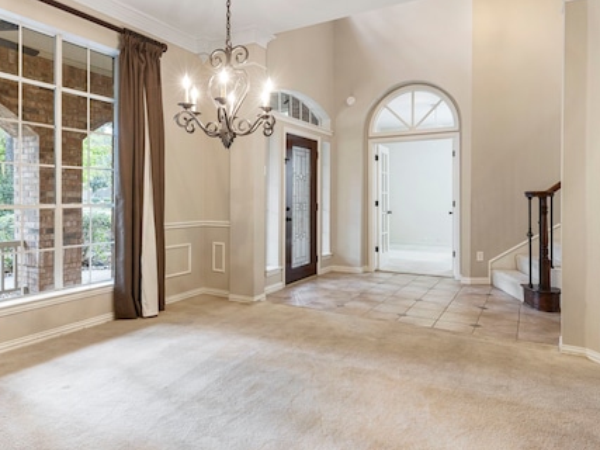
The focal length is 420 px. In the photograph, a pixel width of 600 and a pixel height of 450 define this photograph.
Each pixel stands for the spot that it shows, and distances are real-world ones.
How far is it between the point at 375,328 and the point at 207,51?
3.63 meters

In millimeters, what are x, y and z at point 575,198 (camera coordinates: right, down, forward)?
(2025, -200, 3134)

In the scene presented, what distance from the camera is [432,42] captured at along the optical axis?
20.1 feet

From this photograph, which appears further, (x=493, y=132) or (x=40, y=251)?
(x=493, y=132)

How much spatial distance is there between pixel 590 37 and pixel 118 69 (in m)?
3.98

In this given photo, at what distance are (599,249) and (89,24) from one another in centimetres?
457

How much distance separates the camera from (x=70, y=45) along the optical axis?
3.71 m

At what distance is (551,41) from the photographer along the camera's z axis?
17.9 ft

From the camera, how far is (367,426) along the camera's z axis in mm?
2272

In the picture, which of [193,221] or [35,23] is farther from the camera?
[193,221]

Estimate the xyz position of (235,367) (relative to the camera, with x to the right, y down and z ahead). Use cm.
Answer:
(-46, 99, 302)

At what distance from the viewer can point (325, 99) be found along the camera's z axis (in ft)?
21.7

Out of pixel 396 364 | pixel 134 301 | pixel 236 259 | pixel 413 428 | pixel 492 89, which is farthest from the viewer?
pixel 492 89

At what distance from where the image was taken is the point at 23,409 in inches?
94.1

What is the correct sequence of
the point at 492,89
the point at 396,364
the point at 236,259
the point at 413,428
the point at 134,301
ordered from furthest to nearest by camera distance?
the point at 492,89
the point at 236,259
the point at 134,301
the point at 396,364
the point at 413,428

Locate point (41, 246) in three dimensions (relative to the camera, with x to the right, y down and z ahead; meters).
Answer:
(-2.21, 0.18, 3.58)

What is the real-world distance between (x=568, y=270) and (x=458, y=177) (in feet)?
10.2

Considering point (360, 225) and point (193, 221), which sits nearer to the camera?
point (193, 221)

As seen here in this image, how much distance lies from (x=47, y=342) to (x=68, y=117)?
1941 millimetres

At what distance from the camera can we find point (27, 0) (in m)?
3.22

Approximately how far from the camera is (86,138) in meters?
3.88

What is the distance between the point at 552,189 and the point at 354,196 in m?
2.87

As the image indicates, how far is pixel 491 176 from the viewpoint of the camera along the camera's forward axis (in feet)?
19.4
